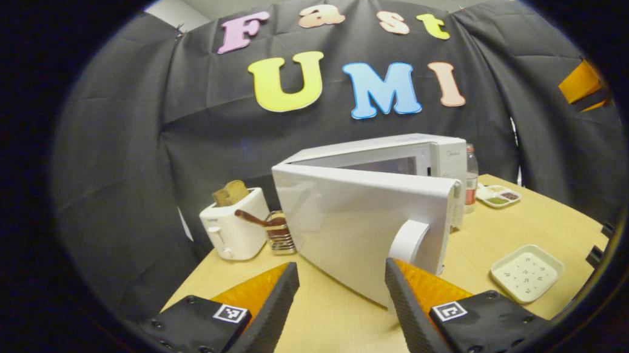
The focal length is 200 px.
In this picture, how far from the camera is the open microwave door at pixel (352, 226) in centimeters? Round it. I'd estimate 24 cm.
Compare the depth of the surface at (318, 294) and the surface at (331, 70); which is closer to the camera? The surface at (318, 294) sits closer.
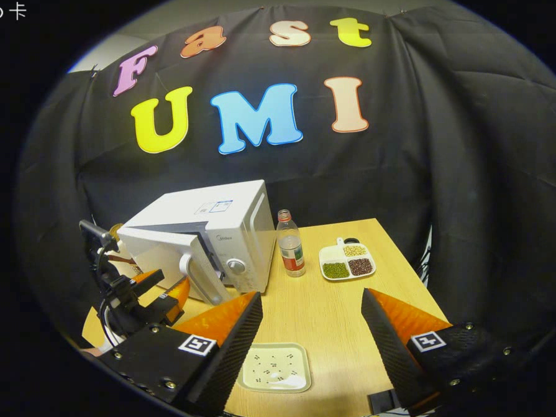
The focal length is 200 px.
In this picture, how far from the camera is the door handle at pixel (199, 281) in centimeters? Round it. I'd estimate 34 cm.
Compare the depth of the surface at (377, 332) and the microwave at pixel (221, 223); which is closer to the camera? The surface at (377, 332) sits closer.
